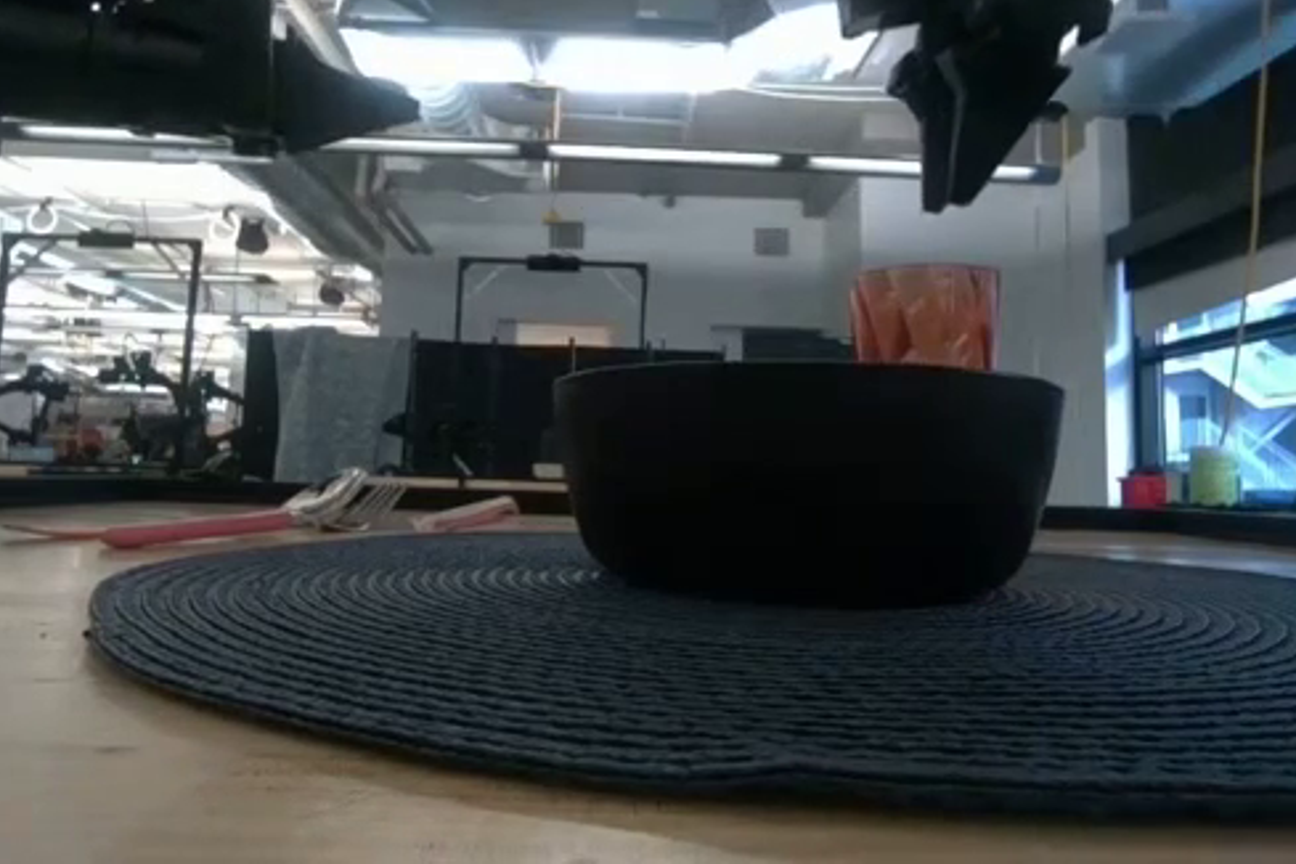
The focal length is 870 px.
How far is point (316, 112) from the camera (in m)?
0.46
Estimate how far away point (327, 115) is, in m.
0.46
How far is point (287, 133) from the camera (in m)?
0.43
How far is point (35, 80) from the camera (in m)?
0.41
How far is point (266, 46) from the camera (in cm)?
37.6
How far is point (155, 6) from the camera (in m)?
0.42
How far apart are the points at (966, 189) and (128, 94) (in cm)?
42.4
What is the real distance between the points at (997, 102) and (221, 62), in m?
0.37
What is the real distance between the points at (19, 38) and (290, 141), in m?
0.12
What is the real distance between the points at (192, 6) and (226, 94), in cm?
8.2
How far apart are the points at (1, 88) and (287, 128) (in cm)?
12.6
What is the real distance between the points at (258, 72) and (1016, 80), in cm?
36.3
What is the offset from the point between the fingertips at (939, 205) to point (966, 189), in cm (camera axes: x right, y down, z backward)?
0.3, -0.2, 3.1
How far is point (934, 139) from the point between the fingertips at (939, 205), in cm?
4.9
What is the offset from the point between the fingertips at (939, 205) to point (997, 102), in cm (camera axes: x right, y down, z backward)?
1.3, -4.3, 4.5
